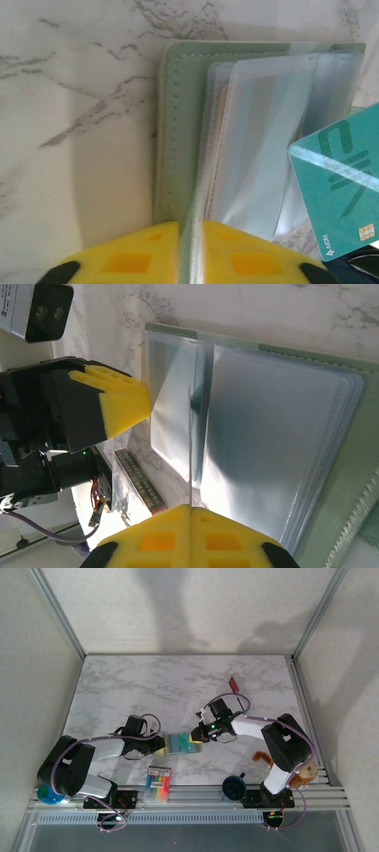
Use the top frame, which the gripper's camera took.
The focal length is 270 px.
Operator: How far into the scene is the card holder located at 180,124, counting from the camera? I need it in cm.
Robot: 7.6 cm
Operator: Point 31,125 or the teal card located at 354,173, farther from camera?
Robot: the teal card located at 354,173
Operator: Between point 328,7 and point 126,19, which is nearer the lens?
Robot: point 126,19
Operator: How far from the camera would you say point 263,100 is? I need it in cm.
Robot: 9.1 cm
